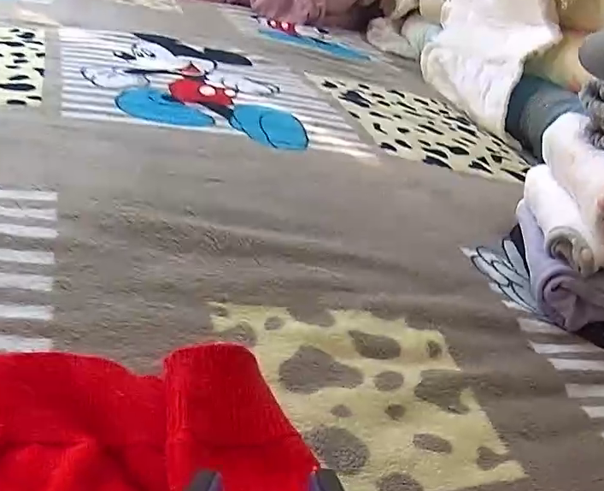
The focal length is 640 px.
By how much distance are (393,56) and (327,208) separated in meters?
0.826

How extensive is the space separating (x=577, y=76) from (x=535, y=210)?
400 mm

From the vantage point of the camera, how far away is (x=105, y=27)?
2.621 ft

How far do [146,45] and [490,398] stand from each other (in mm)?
618

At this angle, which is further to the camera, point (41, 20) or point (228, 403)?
point (41, 20)

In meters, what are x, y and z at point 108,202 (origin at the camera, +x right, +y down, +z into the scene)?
(-0.120, -0.029, 0.385)

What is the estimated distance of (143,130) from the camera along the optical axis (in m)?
0.515

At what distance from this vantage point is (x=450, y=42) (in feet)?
3.433

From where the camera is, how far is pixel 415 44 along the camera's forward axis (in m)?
1.222

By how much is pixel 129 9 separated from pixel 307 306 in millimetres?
756

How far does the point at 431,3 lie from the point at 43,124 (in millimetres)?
920

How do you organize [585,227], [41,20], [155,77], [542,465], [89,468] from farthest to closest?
[41,20] > [155,77] > [585,227] > [542,465] > [89,468]

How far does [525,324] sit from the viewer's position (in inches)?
16.95

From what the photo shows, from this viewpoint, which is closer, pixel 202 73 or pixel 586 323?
pixel 586 323

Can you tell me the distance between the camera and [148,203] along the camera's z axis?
401 mm

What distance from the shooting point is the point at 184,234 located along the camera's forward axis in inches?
14.91

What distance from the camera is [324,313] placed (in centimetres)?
36.0

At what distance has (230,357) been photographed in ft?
0.859

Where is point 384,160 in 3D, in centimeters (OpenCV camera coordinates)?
(8.2, -8.6, 63.0)

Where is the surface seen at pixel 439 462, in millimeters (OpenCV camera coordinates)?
(66, 101, 284)

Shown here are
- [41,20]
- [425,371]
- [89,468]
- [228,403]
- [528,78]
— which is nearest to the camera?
[89,468]

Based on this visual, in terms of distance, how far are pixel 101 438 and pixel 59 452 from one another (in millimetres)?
19

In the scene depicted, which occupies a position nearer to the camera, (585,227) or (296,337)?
(296,337)
